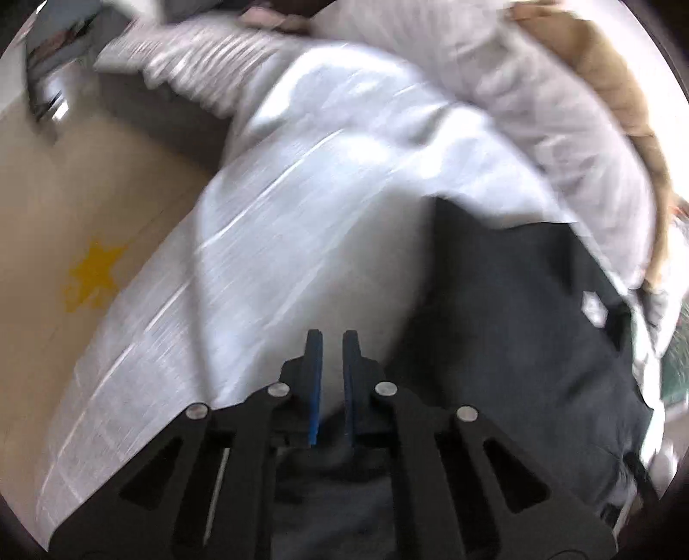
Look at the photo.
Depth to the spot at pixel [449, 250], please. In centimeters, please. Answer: approx. 19.4 cm
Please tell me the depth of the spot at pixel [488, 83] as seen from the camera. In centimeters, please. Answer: approx. 28.9 cm
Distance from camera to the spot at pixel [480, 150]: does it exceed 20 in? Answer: nope
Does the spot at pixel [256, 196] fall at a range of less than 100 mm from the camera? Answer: nope
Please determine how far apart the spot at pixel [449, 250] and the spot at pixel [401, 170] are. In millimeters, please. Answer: approx. 114 mm
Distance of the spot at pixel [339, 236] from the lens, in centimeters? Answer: approx. 20.3 cm
